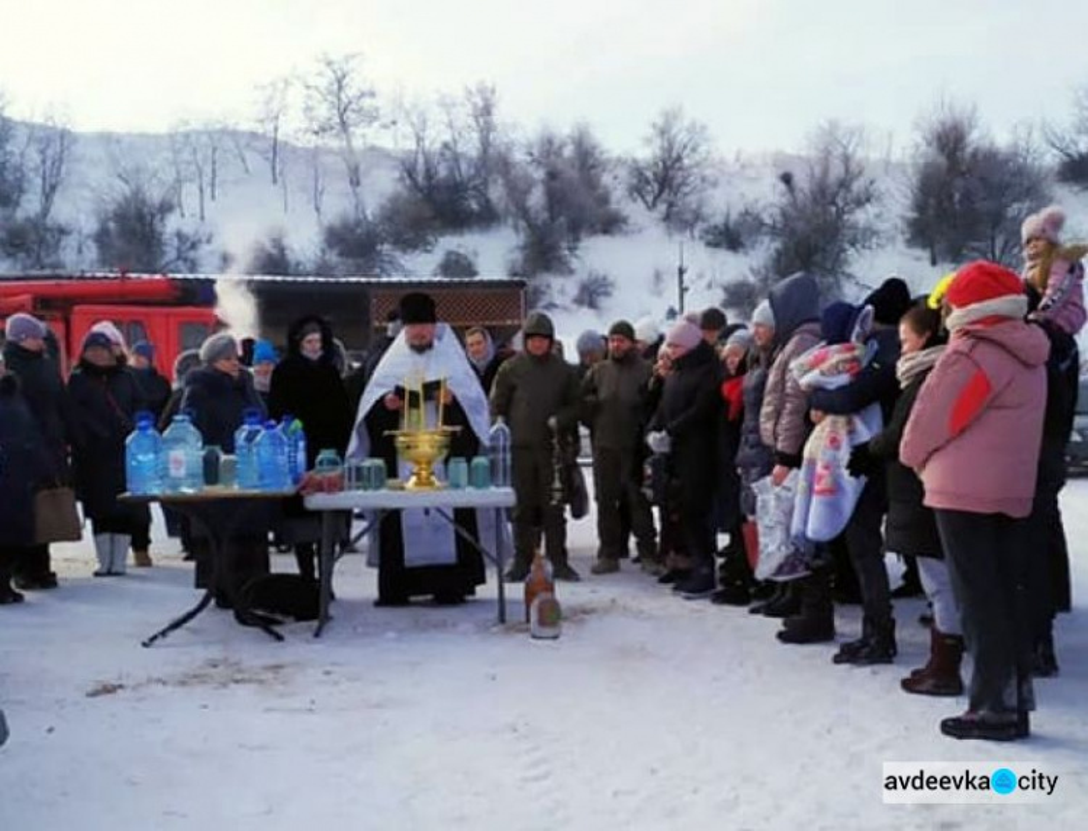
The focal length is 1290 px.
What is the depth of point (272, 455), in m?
6.410
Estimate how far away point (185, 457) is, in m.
6.324
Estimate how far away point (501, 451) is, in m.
7.209
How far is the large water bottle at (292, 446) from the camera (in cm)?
665.2
